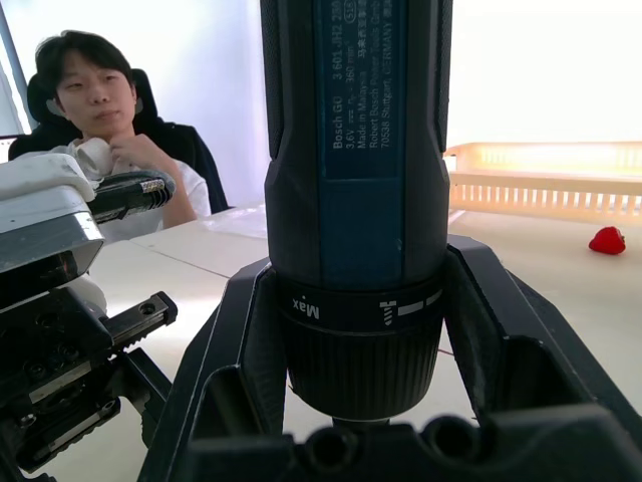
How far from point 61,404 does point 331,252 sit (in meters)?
0.116

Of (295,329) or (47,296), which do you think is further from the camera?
(47,296)

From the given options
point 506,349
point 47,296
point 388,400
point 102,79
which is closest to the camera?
point 506,349

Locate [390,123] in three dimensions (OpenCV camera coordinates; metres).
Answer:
(0.012, -0.019, 0.065)

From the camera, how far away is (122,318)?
0.475ft

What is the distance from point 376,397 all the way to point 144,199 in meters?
0.097

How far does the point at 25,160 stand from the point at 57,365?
0.062 meters

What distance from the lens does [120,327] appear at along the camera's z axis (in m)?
0.140

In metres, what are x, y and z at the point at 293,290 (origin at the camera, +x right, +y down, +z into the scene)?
(-0.005, 0.010, 0.078)

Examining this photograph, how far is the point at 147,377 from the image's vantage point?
136 millimetres

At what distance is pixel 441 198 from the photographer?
0.072 m

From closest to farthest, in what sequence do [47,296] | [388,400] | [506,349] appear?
[506,349] → [388,400] → [47,296]

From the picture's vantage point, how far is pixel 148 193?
130mm

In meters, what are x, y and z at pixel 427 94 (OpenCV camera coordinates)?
(0.018, -0.024, 0.065)

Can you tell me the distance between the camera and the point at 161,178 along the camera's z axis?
13.4 cm

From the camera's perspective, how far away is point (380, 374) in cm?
8.0

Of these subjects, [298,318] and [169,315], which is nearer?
[298,318]

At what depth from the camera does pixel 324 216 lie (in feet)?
0.228

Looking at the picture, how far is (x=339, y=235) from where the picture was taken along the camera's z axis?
0.230 feet

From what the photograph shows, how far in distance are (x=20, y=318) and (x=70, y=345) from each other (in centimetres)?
1.7

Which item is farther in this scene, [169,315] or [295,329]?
[169,315]

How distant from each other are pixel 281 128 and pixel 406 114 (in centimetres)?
2.2
